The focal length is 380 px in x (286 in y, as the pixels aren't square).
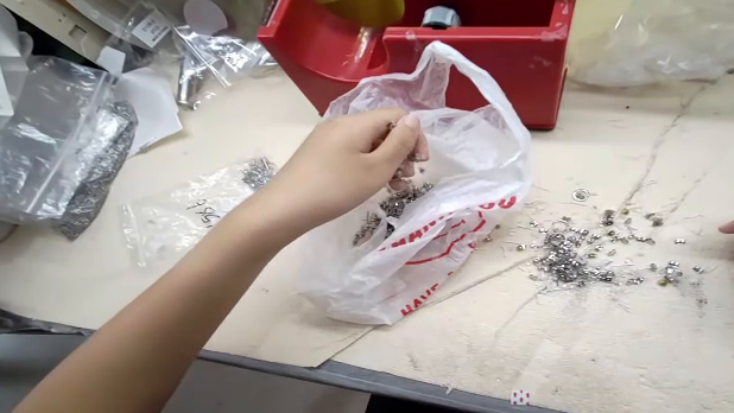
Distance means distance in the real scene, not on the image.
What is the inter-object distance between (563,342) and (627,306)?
5.4 centimetres

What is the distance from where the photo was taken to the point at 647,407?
17.8cm

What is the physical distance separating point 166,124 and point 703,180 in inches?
18.36

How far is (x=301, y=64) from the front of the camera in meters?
0.305

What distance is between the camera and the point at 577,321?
218 millimetres

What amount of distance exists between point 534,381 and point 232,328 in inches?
9.38

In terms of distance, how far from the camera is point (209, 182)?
0.384 meters

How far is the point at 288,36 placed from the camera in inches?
11.68

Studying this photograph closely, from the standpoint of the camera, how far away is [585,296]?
0.735ft

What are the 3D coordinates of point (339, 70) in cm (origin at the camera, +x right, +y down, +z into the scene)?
(-1.5, -12.9, 31.5)

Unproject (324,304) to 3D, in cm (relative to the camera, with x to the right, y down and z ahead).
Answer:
(-2.8, 8.8, 24.9)

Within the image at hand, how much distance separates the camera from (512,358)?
0.221 m

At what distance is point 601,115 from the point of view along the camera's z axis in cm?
28.7

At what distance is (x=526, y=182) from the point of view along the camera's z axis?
225 millimetres

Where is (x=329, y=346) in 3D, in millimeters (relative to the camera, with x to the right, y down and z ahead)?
(-28, 139, 272)
